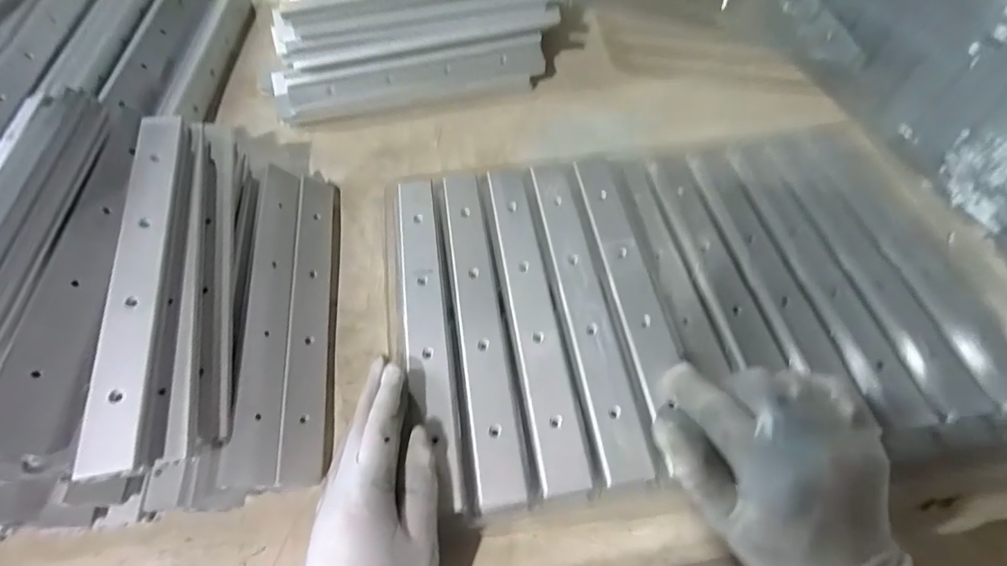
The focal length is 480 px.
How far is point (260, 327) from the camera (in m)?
0.346
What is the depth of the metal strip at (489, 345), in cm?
34.7
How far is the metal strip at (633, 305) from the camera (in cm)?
35.9
